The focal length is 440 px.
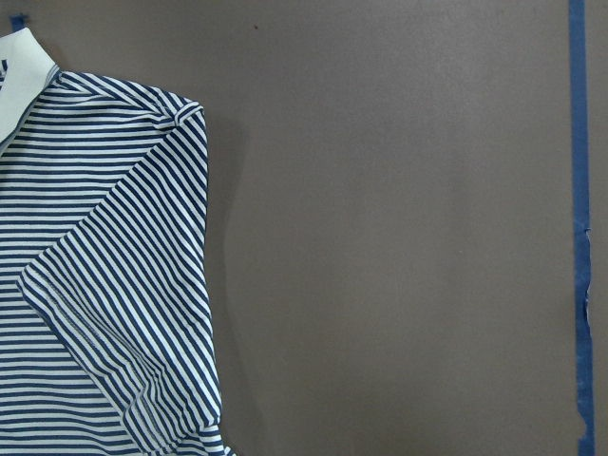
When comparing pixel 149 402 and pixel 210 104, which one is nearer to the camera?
pixel 149 402

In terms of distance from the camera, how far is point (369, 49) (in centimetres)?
30.7

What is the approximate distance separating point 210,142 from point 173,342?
142 millimetres

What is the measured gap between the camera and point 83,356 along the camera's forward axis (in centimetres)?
31.0

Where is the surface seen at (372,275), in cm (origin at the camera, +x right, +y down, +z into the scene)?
(4.6, 3.4, 29.8)

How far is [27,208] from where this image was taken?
12.98 inches

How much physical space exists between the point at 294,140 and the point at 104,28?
17.1 centimetres

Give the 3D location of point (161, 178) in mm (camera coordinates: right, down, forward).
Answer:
(-102, -34, 312)

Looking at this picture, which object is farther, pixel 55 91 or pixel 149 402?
pixel 55 91

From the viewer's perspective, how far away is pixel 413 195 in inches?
11.73

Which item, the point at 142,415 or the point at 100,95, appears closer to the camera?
the point at 142,415

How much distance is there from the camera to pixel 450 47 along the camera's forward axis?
0.985ft

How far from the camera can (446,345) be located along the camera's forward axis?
0.29 metres

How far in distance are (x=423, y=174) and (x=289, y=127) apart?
0.10 metres

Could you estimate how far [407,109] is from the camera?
0.30 metres

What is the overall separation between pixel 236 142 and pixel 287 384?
0.17m

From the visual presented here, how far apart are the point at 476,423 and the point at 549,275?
10.7cm

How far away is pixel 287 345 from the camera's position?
0.992 ft

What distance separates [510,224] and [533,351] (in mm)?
83

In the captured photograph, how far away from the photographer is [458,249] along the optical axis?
0.29m

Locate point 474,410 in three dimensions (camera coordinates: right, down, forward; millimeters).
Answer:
(110, 120, 285)
